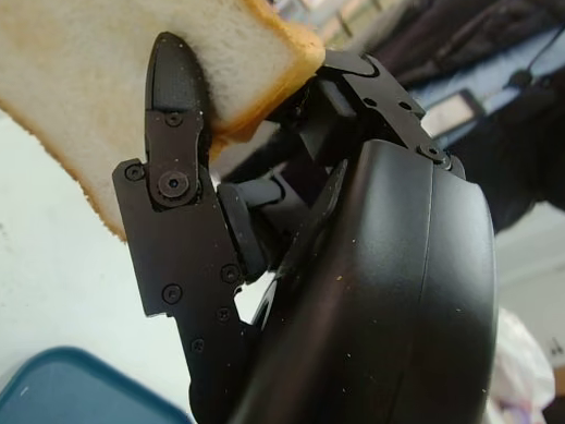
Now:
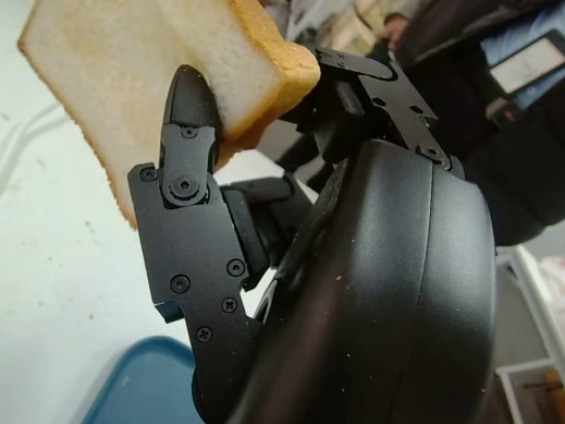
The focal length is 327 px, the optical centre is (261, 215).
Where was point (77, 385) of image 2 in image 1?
out of view
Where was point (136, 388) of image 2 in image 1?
[36, 398]
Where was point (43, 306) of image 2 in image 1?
out of view
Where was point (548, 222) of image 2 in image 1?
hidden
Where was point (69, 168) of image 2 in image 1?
out of view
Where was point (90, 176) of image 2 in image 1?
[11, 177]
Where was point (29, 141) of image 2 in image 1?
out of view
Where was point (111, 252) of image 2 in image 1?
[24, 258]
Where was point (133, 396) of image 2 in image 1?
[32, 406]
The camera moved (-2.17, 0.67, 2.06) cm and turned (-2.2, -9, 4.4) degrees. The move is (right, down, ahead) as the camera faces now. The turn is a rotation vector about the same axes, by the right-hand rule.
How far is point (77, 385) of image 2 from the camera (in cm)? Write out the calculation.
In image 1: out of view, so can't triangulate
Depth by eye ≈ 21.7 cm
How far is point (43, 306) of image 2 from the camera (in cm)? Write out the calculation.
In image 1: out of view, so can't triangulate
Depth by eye ≈ 22.7 cm
